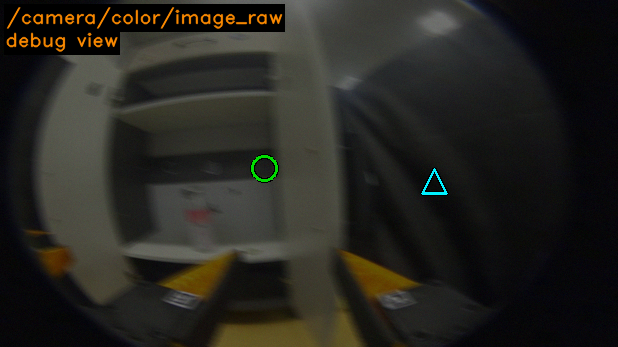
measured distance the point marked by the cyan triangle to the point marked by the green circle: 0.762 metres
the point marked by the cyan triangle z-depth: 0.699 metres
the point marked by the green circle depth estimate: 0.702 metres
